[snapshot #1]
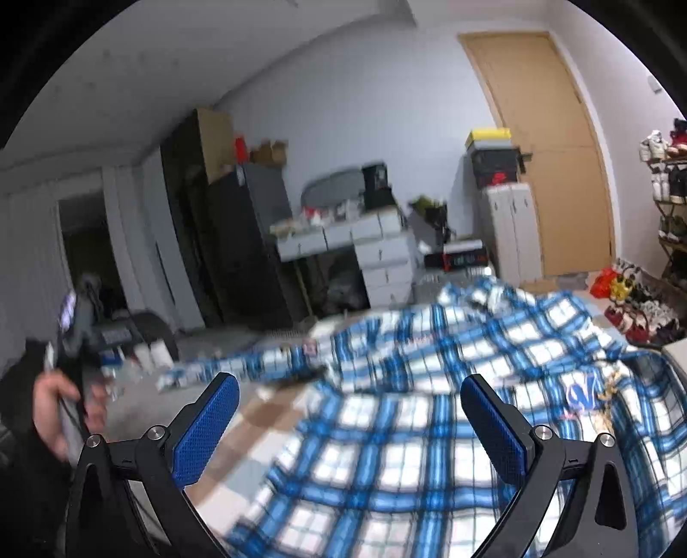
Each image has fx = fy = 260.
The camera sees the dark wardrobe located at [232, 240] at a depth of 195 cm.
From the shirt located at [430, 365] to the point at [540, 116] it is 208 cm.
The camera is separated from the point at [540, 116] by 122 cm.
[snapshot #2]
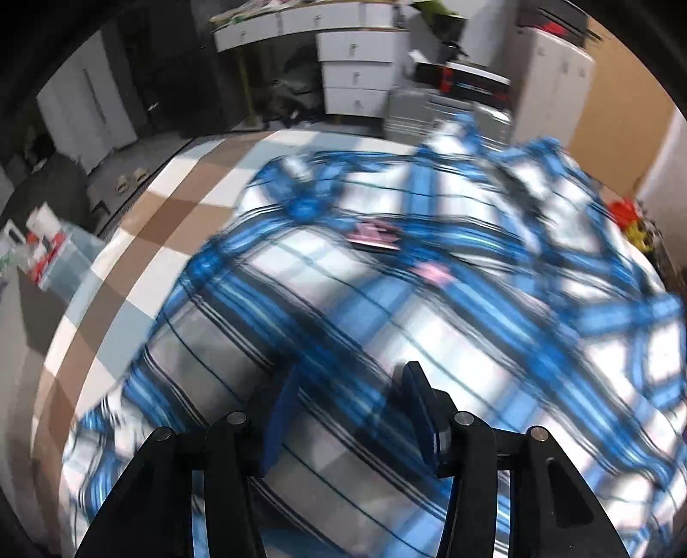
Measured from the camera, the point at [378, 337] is 13 cm away.
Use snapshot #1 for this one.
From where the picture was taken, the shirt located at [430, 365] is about 41 cm away.
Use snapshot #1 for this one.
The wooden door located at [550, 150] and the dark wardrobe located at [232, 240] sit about 257 cm from each other.
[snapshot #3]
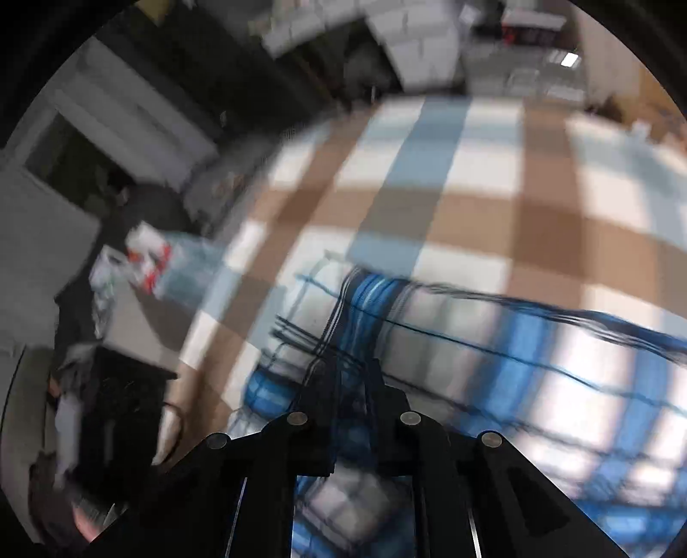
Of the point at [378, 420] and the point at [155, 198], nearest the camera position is the point at [378, 420].
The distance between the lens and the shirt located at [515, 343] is 12 cm.
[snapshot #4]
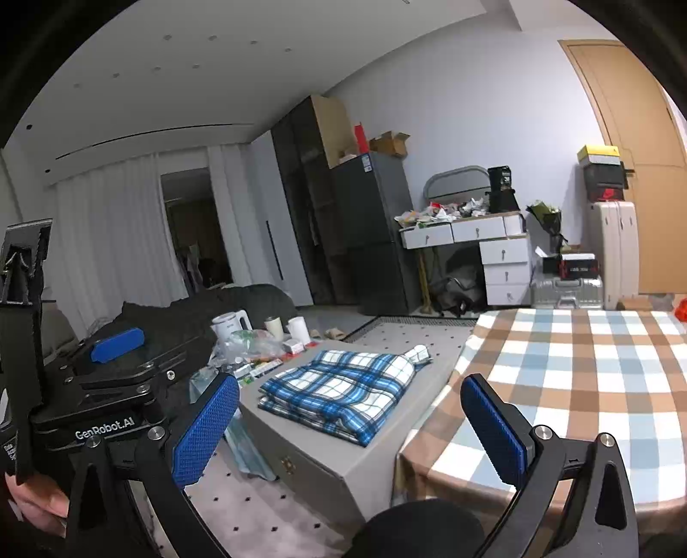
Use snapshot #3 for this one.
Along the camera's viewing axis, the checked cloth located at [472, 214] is 18 cm out.
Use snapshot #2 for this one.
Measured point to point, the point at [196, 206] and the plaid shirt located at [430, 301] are 21 cm apart.
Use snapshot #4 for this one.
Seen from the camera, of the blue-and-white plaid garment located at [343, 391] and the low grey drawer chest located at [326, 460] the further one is the blue-and-white plaid garment.
